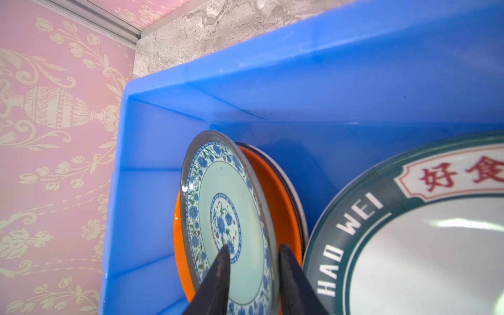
Gripper pointing at the bin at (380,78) with under 2 in of offset from its axis?
[a] No
[b] Yes
a
Does the end effector have to travel left to line up with the lettered plate at (405,252)?
[a] Yes
[b] No
b
State whether the teal patterned plate at (224,212) appears left or right of the gripper.
[a] right
[b] left
b
Report the distance the teal patterned plate at (224,212) lies ahead of the fingertips along the gripper's heading.
[a] 0.9 in
[b] 2.0 in
b
How far ahead, along the approach direction, is the bin from the gripper fingers?
0.4 in.
